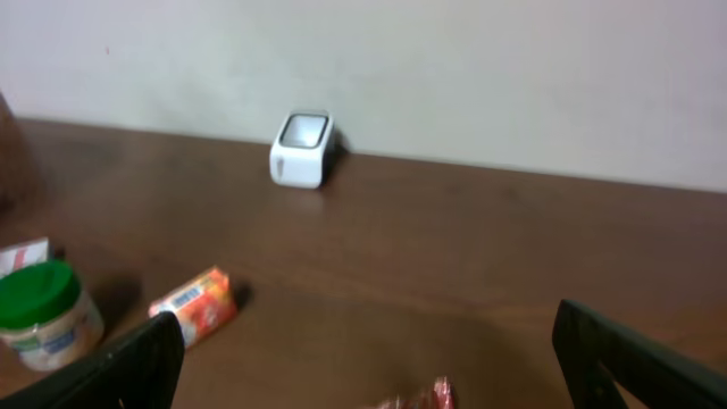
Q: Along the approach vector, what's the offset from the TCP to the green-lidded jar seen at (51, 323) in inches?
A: ~6.8 inches
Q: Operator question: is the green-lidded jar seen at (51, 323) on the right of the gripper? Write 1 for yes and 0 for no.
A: 0
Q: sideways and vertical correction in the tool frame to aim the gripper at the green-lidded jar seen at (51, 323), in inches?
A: left: 10.6 inches and down: 6.2 inches
